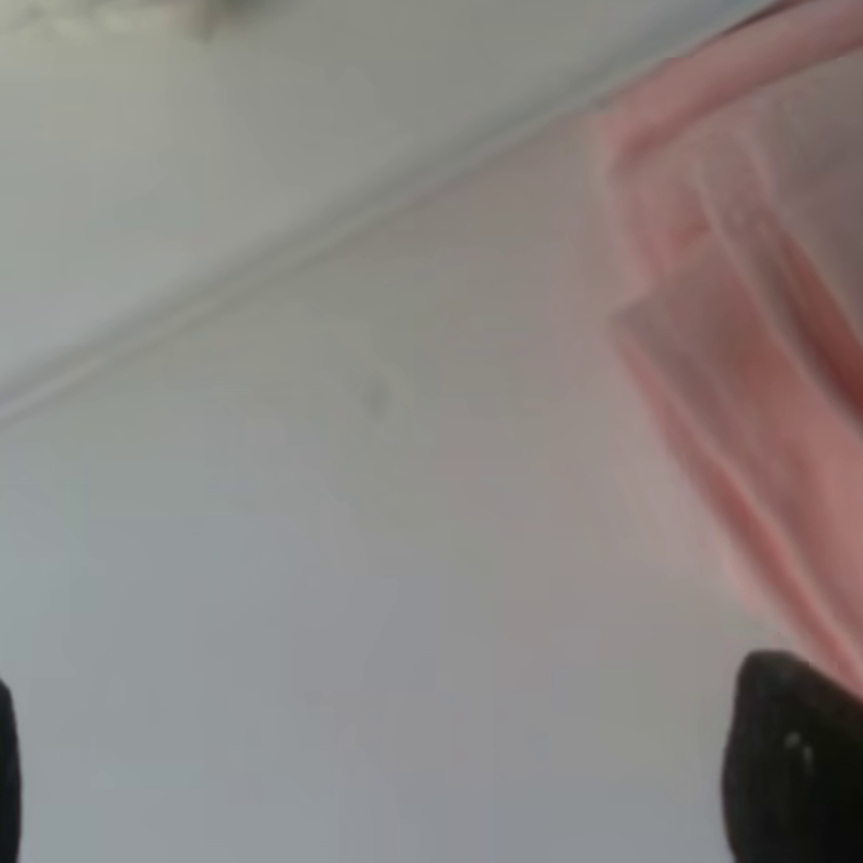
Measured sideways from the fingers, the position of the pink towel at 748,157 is 8.1 cm right.
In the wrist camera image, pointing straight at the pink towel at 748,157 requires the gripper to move up.
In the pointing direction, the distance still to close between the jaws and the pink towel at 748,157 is 12.2 cm.
